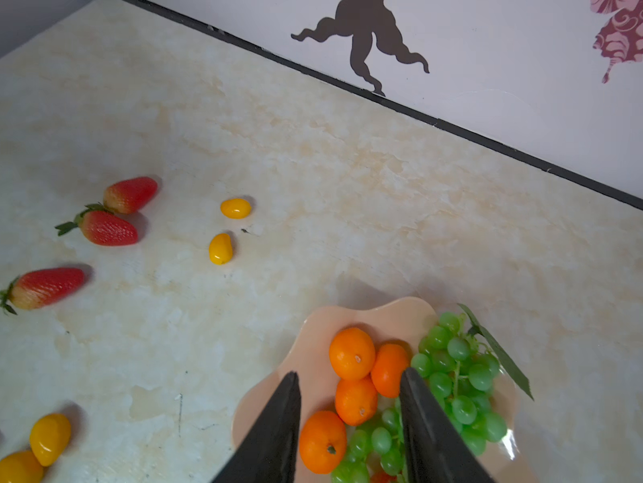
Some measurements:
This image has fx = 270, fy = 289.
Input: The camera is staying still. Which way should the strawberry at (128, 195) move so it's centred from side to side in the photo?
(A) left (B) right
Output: B
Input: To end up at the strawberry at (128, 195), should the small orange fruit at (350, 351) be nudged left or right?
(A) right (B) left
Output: B
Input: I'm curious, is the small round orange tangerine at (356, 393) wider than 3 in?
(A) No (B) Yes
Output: A
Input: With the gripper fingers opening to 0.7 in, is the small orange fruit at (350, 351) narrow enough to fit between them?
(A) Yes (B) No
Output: B
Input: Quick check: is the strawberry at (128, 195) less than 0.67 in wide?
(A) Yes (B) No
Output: B
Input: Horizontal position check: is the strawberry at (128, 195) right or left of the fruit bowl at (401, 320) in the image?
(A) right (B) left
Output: B
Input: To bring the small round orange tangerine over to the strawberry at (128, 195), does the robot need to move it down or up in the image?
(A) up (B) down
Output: A
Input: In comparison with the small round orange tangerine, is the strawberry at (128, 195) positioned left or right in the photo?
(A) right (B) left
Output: B
